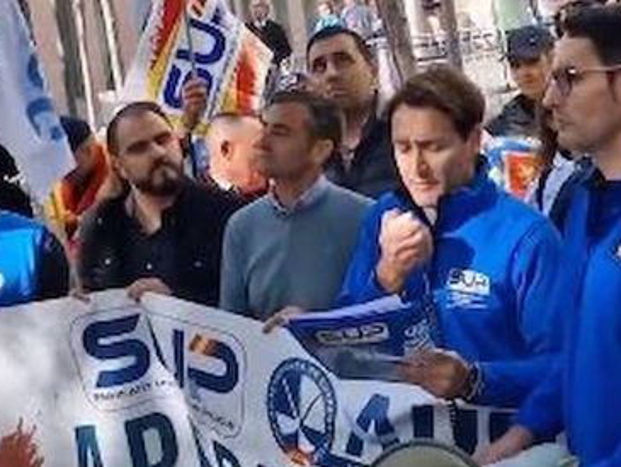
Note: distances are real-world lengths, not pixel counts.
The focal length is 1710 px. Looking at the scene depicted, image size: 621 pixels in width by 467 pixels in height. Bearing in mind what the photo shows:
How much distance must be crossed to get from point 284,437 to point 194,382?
0.38 meters

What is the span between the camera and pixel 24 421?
509cm

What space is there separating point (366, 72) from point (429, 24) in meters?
26.1

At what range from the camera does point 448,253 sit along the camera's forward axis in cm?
405

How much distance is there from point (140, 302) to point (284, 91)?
108cm

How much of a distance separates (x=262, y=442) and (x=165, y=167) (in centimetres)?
140

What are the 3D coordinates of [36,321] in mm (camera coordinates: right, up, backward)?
(-787, -252, -5002)

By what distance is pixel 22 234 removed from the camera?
17.8 feet

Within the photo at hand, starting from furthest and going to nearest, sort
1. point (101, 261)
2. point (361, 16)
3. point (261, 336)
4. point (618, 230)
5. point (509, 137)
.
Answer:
1. point (361, 16)
2. point (509, 137)
3. point (101, 261)
4. point (261, 336)
5. point (618, 230)

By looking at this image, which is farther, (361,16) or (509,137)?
(361,16)

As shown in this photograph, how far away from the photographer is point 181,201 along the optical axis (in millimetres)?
5658

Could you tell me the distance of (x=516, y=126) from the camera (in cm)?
716

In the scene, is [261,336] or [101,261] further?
[101,261]

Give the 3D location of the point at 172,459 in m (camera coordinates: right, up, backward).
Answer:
(-0.38, -0.63, -4.82)

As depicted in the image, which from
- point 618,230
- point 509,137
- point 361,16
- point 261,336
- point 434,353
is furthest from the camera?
point 361,16

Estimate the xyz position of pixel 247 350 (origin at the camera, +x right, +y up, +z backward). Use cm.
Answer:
(-17, -31, -454)

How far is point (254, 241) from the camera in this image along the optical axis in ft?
16.7

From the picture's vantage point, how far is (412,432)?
165 inches

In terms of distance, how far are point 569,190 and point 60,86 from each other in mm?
41155

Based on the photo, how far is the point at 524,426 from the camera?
12.0 feet

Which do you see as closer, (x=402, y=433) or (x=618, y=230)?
(x=618, y=230)

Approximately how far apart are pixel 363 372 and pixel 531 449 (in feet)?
2.49

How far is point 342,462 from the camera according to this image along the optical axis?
4306 mm
